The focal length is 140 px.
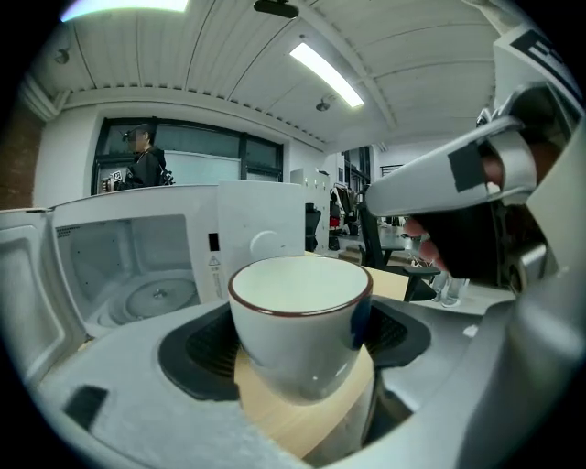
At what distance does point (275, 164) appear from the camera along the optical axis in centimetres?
289.8

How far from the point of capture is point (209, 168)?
2.01 m

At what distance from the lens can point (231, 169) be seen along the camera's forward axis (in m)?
2.27

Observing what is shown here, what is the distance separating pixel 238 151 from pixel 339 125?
7.009 ft

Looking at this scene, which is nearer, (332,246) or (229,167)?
(229,167)

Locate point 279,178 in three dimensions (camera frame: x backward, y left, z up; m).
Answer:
(-2.937, 0.360, 1.215)

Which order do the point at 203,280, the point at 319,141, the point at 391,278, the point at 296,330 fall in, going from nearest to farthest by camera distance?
the point at 296,330 → the point at 203,280 → the point at 391,278 → the point at 319,141

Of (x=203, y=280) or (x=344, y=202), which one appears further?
(x=344, y=202)

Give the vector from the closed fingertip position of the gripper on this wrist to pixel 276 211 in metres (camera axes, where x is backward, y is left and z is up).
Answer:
(-0.034, 0.029, 0.076)

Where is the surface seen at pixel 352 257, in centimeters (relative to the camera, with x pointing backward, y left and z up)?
(-251.7, -107.2, -48.0)

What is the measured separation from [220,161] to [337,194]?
2.78m

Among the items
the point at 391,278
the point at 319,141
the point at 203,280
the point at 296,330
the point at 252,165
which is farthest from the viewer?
the point at 319,141

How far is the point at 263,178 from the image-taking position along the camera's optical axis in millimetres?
2712

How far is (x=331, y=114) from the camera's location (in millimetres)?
2085

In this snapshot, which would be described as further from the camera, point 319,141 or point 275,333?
point 319,141

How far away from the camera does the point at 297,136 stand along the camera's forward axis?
266.6 centimetres

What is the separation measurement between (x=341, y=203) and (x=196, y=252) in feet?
12.33

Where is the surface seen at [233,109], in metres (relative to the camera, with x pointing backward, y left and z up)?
(-1.723, 1.027, 2.047)

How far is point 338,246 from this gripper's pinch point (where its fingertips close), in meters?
3.24

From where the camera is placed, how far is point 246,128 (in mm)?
2134

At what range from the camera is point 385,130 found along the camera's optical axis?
2189mm

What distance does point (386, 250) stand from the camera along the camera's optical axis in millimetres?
1115

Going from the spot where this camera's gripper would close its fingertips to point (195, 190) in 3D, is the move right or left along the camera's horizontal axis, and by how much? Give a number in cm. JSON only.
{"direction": "left", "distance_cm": 12.2}

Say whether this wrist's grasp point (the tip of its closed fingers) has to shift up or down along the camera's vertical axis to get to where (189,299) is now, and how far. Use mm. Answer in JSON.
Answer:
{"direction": "down", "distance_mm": 87}

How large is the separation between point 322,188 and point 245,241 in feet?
9.74

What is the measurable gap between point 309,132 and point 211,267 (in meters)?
3.53

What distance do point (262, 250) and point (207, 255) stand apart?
0.256ft
